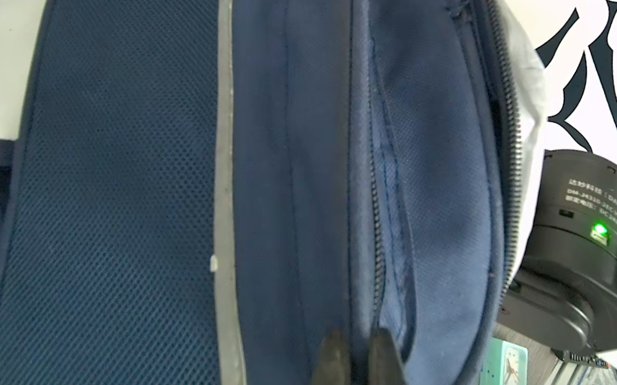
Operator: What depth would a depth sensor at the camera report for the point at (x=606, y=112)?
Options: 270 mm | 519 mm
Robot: 519 mm
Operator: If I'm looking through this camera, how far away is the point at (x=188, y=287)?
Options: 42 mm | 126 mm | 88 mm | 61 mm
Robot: 126 mm
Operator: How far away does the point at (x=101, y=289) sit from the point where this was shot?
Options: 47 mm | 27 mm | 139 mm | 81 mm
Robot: 139 mm
